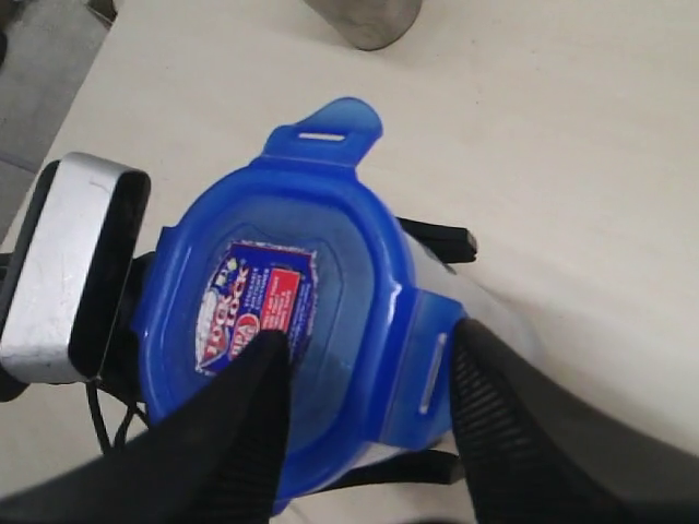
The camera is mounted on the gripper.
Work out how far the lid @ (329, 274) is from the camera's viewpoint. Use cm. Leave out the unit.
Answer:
12
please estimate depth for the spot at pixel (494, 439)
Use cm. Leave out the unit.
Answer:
9
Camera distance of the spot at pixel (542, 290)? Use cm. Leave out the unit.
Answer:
27
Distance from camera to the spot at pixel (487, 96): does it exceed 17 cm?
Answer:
yes
